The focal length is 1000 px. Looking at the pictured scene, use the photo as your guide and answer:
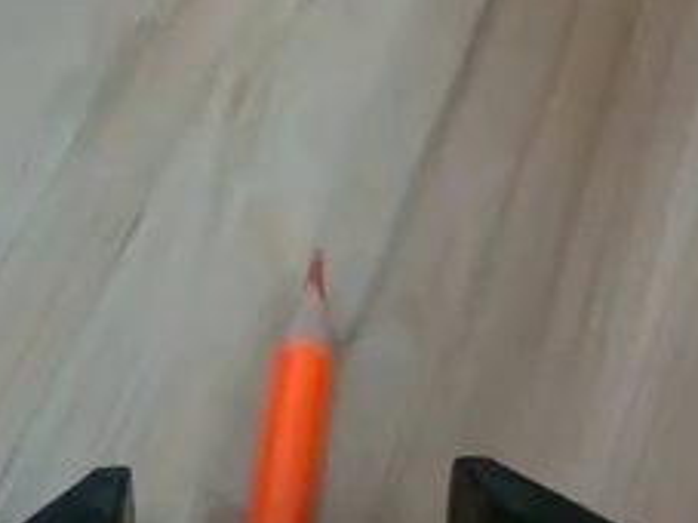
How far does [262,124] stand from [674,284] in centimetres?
6.2

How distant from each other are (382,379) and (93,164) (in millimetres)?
53

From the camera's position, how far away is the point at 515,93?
0.157 metres

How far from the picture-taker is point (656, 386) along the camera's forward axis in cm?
13.3

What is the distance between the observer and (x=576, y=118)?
15.6 centimetres

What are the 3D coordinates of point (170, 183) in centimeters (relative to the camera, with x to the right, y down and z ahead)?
(-2.6, -1.1, 14.3)

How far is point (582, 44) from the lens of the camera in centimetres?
16.4

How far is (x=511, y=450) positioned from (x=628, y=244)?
3.6 centimetres

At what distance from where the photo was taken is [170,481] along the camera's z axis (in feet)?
0.390

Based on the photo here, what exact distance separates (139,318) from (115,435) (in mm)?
17

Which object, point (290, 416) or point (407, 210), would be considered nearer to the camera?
point (290, 416)

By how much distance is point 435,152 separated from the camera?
0.150m

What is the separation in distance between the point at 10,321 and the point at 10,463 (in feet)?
0.066

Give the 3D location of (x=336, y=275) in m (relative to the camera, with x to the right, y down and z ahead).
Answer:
(-0.002, 0.002, 0.137)

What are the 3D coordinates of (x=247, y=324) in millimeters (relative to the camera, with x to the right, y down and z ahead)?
(-14, 8, 132)

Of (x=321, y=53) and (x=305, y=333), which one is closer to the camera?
(x=305, y=333)

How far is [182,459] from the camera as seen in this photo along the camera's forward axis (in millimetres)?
121

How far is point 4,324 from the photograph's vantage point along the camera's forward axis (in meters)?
0.128

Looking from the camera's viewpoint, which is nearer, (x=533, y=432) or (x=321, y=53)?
(x=533, y=432)

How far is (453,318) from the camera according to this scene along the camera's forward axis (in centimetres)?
13.5
